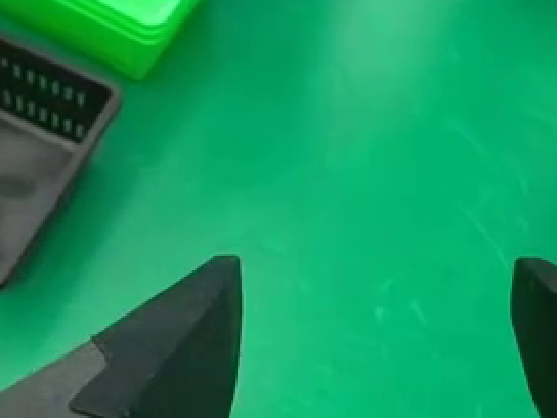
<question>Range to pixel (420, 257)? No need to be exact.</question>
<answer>384 mm</answer>
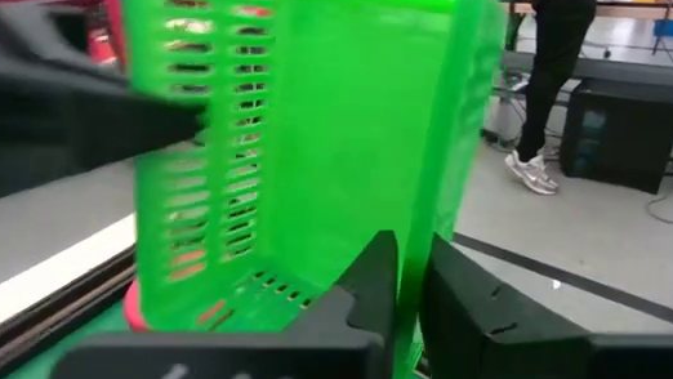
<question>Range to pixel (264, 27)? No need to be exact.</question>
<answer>164 mm</answer>
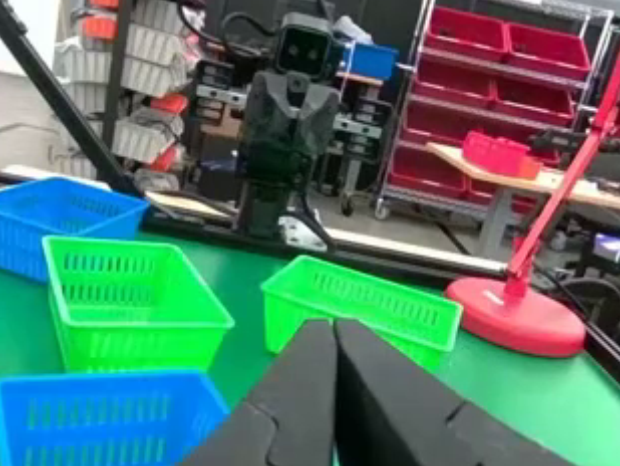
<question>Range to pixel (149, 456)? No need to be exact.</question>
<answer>356 mm</answer>
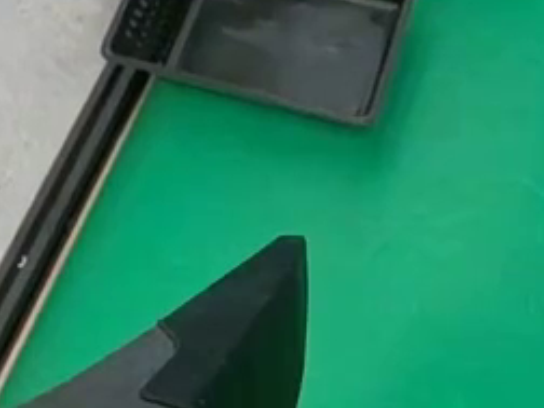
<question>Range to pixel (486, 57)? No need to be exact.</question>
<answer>399 mm</answer>
